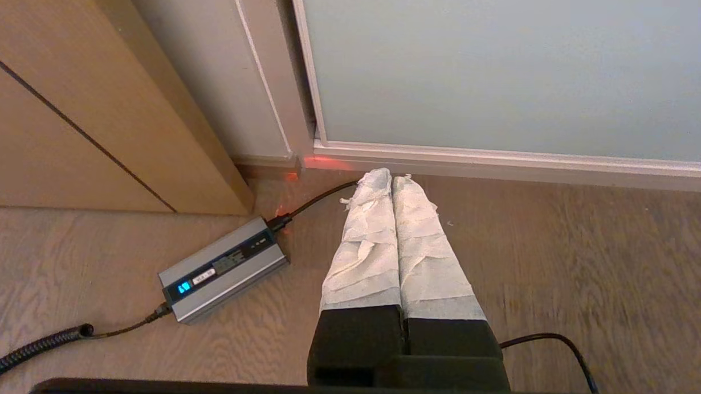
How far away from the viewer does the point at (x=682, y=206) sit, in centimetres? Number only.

74.3

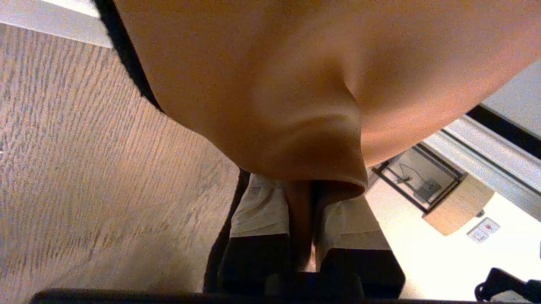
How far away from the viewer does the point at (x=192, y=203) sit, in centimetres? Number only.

42.4

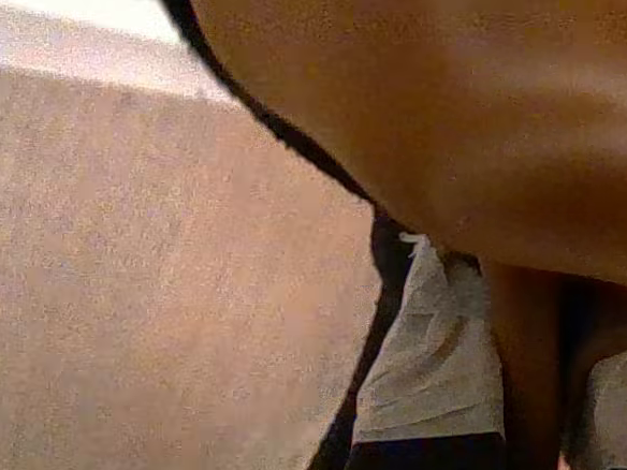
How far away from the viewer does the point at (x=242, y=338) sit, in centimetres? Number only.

35.8

